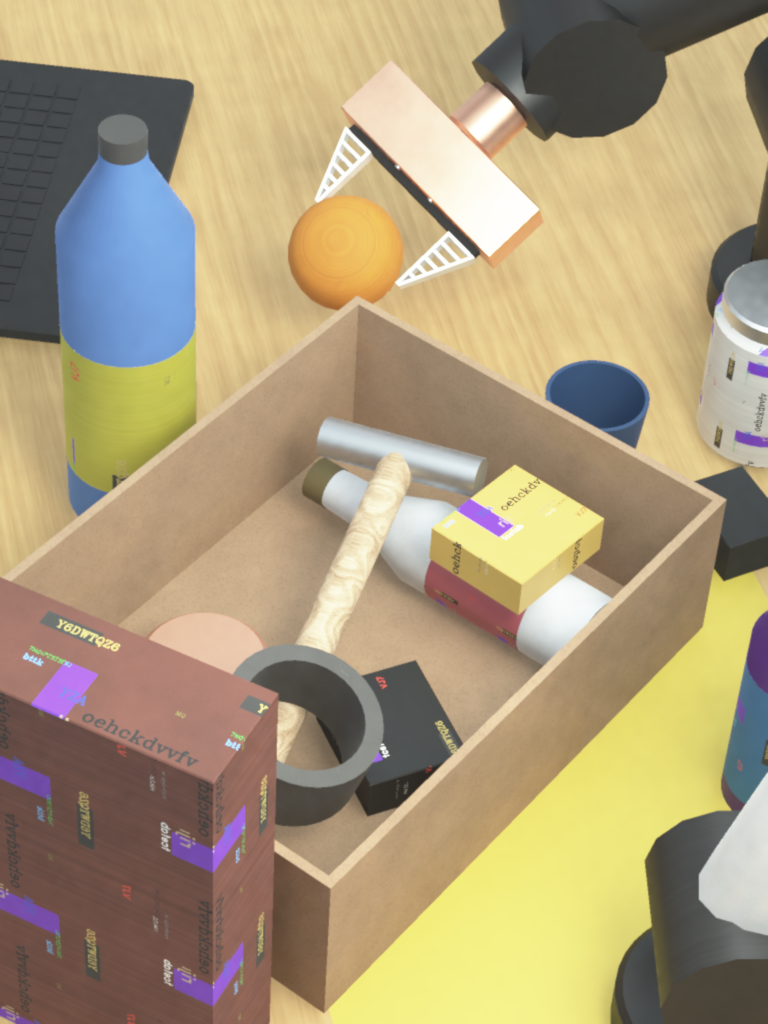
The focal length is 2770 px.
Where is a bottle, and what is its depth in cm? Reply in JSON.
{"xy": [124, 315], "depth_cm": 173.4}
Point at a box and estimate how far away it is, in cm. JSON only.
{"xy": [740, 523], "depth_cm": 186.2}
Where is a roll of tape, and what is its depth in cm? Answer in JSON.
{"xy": [336, 709], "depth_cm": 168.6}
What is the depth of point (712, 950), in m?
1.491
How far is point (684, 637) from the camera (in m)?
1.819
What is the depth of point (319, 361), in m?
1.865
